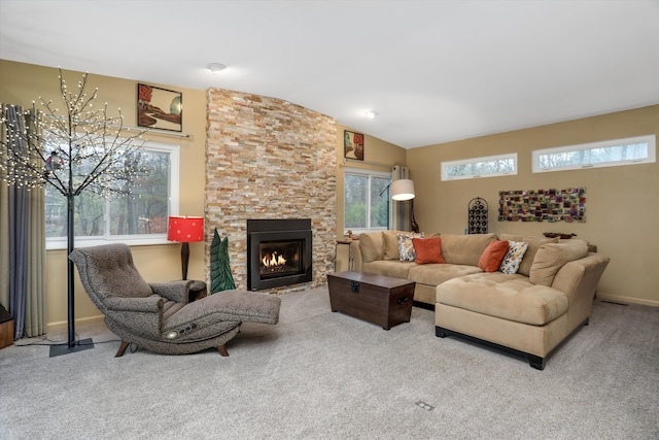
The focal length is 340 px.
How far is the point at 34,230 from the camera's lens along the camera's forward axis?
3.37m

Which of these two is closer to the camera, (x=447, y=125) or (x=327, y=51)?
(x=327, y=51)

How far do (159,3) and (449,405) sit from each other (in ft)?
11.6

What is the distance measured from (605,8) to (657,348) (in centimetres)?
294

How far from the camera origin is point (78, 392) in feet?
7.52

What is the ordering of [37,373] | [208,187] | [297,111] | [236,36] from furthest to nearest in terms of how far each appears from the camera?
1. [297,111]
2. [208,187]
3. [236,36]
4. [37,373]

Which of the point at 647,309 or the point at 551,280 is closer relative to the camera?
the point at 551,280

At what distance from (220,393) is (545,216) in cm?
530

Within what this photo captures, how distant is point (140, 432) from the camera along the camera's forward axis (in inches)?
73.2

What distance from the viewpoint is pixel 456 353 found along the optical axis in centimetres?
294

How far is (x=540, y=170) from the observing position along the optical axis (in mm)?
5492

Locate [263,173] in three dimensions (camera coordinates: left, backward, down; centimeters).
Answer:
(98, -503, -68)

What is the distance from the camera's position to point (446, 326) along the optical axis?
3.29 m

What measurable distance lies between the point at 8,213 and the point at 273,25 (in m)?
3.03

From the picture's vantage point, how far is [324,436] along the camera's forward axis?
1.83 metres

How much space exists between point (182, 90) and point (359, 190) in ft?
11.6

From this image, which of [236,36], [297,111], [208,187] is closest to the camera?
[236,36]

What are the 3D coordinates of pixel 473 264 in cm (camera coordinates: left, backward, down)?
(-194, -462, 60)

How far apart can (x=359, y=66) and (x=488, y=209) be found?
12.1ft

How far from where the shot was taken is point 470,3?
2.69 meters

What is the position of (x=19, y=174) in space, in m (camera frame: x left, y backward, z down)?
(3.01, -3.32, -0.44)

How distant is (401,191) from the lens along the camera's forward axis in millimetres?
6082

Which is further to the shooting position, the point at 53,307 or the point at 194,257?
the point at 194,257
